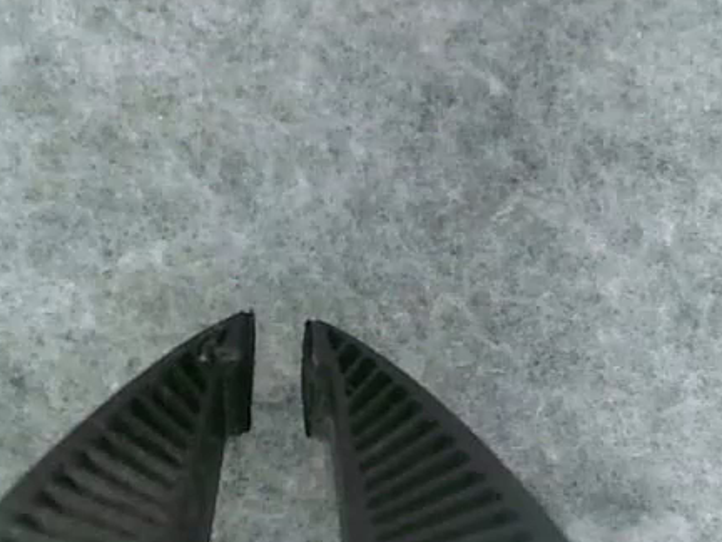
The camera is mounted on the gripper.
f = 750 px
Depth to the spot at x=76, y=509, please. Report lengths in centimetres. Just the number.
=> 8.6
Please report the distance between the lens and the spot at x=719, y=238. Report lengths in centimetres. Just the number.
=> 15.7
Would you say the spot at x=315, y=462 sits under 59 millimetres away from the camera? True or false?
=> False
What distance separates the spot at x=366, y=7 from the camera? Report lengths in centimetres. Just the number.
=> 14.2
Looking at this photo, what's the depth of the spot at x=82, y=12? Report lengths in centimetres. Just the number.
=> 13.3
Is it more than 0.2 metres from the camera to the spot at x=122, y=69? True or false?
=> False
